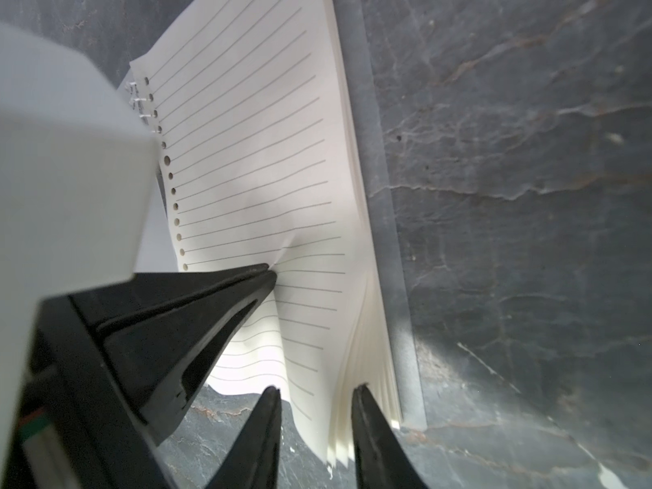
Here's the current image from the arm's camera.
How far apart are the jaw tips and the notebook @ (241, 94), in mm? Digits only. 136
